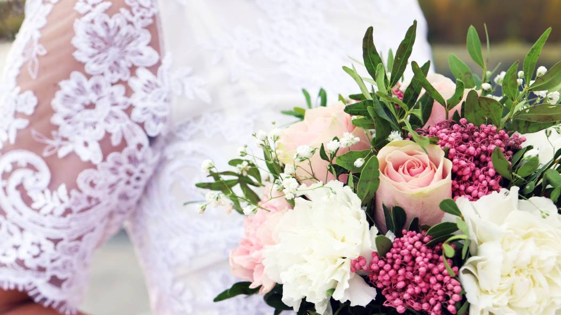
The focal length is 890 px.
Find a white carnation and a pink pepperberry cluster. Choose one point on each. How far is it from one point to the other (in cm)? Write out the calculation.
White carnation: at (322, 248), depth ≈ 55.4 cm
Pink pepperberry cluster: at (415, 279), depth ≈ 53.8 cm
Difference in the image plane ≈ 5.8 cm
Depth difference = 55.4 − 53.8 = 1.6 cm
Straight-line distance = √(difference in the image plane² + depth difference²) = √(5.8² + 1.6²) = 6.0 cm
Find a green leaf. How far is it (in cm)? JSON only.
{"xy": [403, 54], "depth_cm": 57.7}
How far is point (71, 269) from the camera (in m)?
0.77
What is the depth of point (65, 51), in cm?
70.9
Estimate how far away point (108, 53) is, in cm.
72.0
